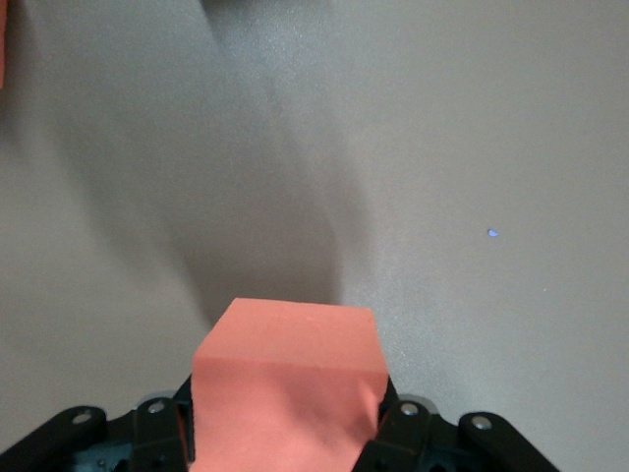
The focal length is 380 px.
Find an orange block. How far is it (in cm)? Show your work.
Position in the image: (289, 376)
Edges: (192, 385), (385, 387)
Size in pixels = √((385 - 192)² + (387 - 385)²) = 193 px
Real size ≈ 6.0 cm
Distance from the camera = focal length × real size / size in pixels = 380 × 6.0 / 193 = 11.8 cm
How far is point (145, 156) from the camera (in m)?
0.197
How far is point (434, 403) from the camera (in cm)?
22.3
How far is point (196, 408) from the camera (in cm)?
11.8
